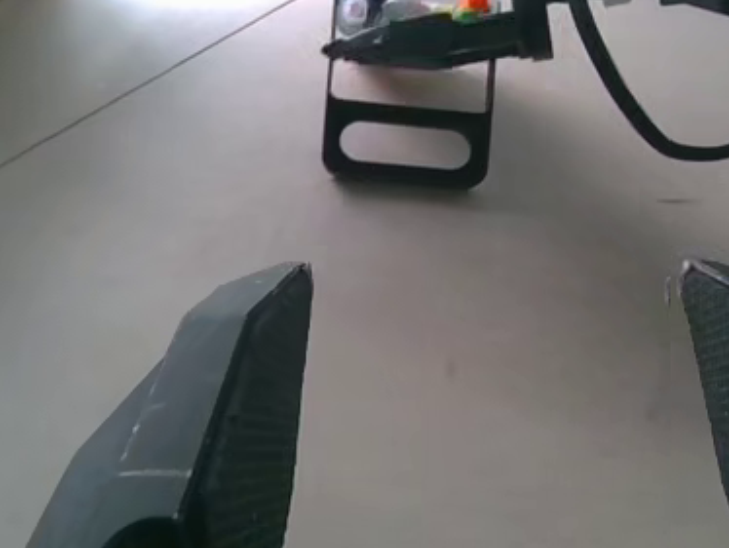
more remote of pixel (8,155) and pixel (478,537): pixel (8,155)
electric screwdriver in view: no
